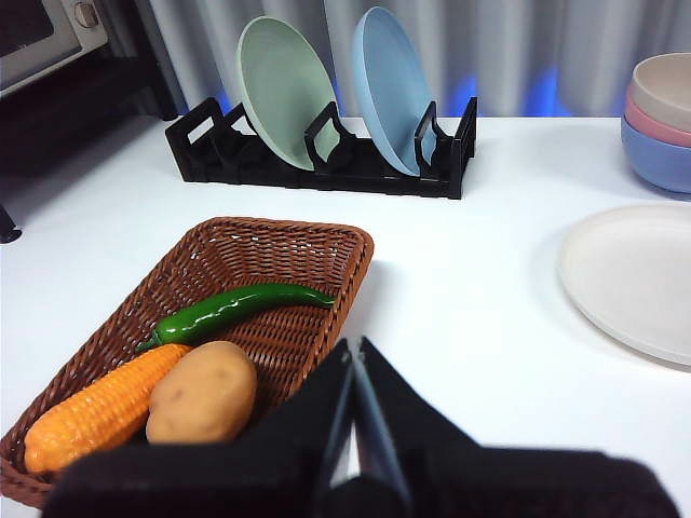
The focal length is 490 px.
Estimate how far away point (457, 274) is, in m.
0.497
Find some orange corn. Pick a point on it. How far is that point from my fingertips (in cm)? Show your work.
Where the fingertips would meet: pixel (358, 374), depth ≈ 12.3 cm
Orange corn: pixel (104, 414), depth ≈ 32.6 cm
Forward = object depth - fingertip depth = 32.6 - 12.3 = 20.3 cm
Right of the fingertips ≈ -16.8 cm
Down from the fingertips ≈ 7.5 cm
Distance = sqrt(forward^2 + right^2 + down^2) = sqrt(20.3^2 + (-16.8)^2 + 7.5^2) = 27.4 cm
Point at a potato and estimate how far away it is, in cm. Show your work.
Position in the image: (202, 401)
Edge pixels: (152, 392), (255, 392)
Apparent size = 255 - 152 = 103 px
Real size ≈ 7.1 cm
Distance from the camera = focal length * real size / apparent size = 490 * 7.1 / 103 = 33.8 cm
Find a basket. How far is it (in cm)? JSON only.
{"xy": [224, 254], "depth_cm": 50.6}
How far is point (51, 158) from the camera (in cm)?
85.4
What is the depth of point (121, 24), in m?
0.844
